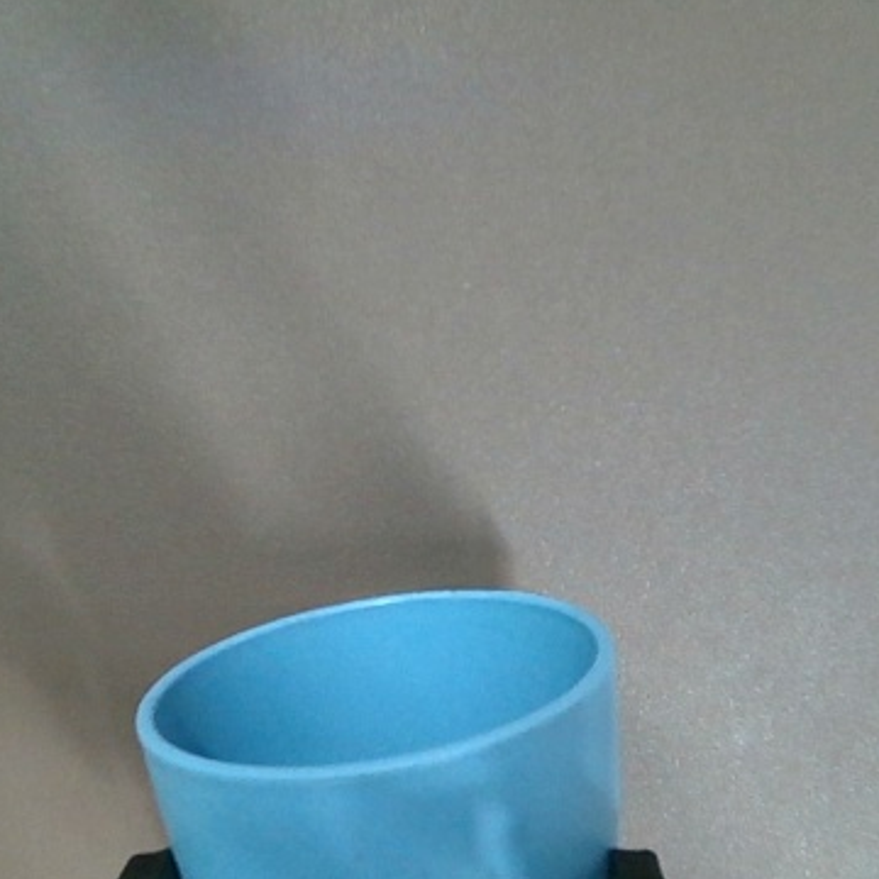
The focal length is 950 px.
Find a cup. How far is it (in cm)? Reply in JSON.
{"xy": [384, 775], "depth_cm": 12.4}
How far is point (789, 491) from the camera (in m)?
0.19
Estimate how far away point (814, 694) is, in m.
0.20
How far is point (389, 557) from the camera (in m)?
0.19
